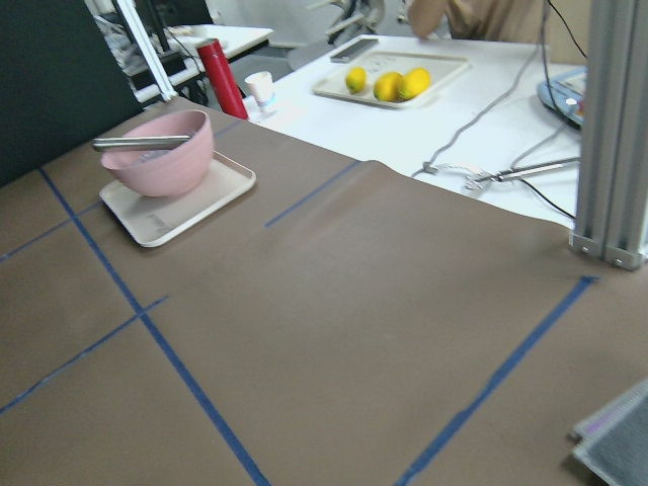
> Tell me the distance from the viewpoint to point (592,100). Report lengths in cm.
Depth: 38.3 centimetres.
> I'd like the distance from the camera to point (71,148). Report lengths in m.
It's roughly 1.222 metres from the lens.
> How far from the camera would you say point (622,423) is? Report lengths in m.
Close to 0.342 metres.
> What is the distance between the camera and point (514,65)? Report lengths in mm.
1101 millimetres.
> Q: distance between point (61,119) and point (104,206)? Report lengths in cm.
Looks like 45.2 centimetres.
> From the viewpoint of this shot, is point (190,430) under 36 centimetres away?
no
